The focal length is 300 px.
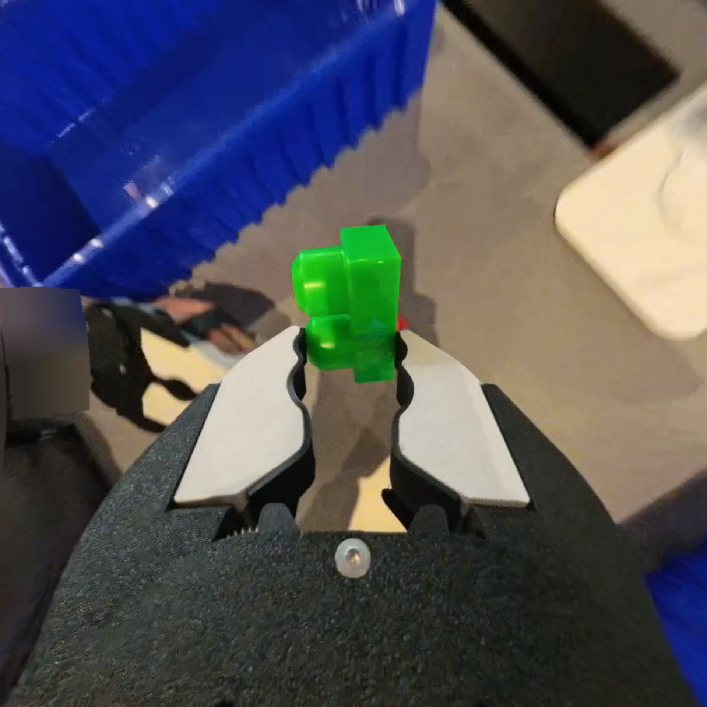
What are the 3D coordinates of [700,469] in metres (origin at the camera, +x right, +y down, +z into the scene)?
(0.289, 0.097, 0.247)

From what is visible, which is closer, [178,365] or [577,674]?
[577,674]

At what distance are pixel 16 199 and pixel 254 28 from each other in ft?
0.99

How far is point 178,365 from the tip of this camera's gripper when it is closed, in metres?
0.12

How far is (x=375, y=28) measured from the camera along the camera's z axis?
0.686 feet

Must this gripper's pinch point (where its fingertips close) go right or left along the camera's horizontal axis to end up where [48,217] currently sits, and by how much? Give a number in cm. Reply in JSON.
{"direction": "left", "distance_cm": 29.6}

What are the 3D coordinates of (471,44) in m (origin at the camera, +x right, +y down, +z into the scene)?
(0.122, -0.319, 0.306)

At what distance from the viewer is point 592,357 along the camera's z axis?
0.870 ft

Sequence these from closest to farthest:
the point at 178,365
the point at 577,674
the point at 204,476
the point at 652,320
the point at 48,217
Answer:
the point at 577,674 → the point at 204,476 → the point at 178,365 → the point at 652,320 → the point at 48,217

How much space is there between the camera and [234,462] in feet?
0.22

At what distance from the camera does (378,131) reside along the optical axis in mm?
308

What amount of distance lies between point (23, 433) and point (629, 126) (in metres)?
0.66

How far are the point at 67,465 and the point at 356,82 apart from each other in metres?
0.45

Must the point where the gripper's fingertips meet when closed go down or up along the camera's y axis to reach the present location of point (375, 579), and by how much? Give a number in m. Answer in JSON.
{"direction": "down", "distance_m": 0.045}

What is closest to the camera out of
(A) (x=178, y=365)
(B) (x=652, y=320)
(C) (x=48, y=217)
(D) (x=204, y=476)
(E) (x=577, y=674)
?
(E) (x=577, y=674)

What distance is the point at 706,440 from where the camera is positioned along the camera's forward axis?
0.816 ft

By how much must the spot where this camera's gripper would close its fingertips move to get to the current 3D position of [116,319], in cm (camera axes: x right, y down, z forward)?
(-15.3, -1.2, 5.0)

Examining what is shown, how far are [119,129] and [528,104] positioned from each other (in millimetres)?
442

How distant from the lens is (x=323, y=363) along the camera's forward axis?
0.14 metres

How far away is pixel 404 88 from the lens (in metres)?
0.28

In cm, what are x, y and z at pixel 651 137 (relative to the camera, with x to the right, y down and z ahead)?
(27.5, -19.9, 27.4)

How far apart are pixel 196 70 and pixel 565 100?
0.39 metres

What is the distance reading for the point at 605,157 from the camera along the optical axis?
282 mm

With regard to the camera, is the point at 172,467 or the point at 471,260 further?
the point at 471,260

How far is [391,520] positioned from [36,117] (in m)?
0.56

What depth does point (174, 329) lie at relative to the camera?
0.598ft

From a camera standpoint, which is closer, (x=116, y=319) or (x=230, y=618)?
(x=230, y=618)
